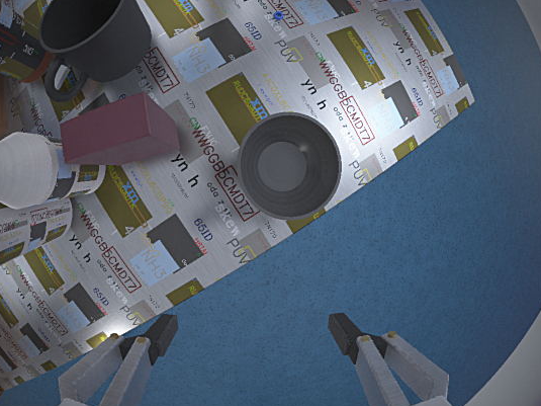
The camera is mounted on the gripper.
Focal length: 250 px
The camera sees the bottle located at [24, 172] at a depth of 10.9cm.
The side offset from the fingertips to the nut works out to 2.8cm to the right.
To be in line with the plug, the fingertips should slide 21.4cm to the left.
Comparing distances from the fingertips to the can and to the mug located at [83, 20], the shorter one belongs to the can.
